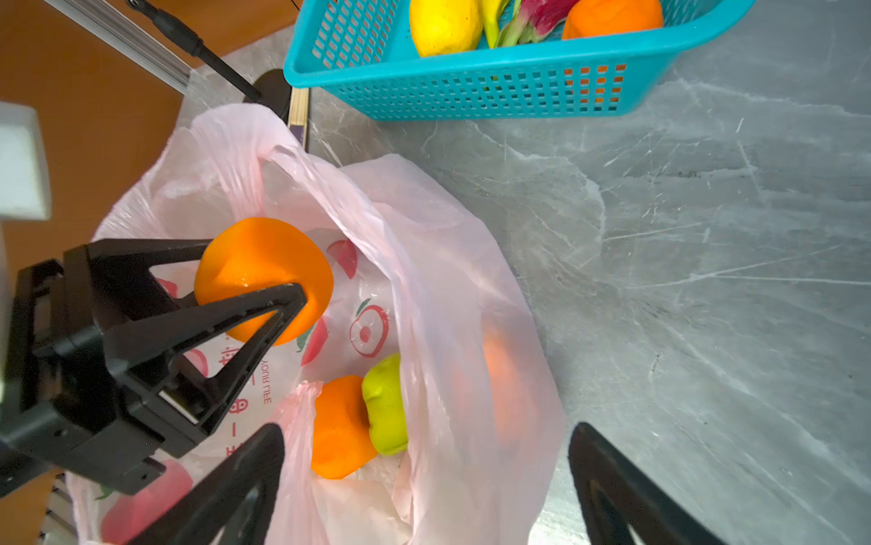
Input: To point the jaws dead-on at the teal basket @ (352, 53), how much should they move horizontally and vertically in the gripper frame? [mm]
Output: left: 79 mm, then up: 132 mm
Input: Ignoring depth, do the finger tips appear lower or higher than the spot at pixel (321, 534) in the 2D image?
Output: higher
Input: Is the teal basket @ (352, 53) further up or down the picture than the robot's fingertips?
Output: up
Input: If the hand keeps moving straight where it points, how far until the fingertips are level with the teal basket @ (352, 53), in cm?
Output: 35.5 cm
